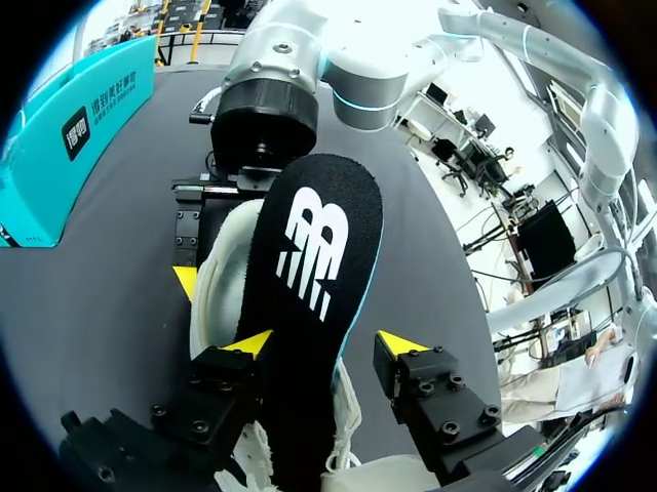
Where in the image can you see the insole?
(313, 257)

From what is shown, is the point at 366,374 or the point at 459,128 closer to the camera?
the point at 366,374

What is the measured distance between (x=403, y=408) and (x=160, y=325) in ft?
0.635

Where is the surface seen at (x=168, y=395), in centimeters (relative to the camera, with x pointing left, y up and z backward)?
(13.4, -12.2, -11.6)

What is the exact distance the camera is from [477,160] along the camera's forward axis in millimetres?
2342

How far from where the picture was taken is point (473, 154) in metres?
2.250

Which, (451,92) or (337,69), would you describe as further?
(451,92)

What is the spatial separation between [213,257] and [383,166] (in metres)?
0.391

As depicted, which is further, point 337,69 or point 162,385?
point 337,69

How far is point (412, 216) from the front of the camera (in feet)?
1.190

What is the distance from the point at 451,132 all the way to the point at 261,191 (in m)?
4.101

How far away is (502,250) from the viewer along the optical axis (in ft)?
8.419

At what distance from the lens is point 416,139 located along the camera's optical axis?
2.248 m

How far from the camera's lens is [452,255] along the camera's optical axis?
0.363 metres

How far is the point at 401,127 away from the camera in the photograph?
275.2 cm

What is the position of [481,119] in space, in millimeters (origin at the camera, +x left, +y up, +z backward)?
(-2771, 2364, -2581)

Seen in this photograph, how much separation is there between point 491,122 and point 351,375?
4.575m

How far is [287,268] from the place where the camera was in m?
0.099
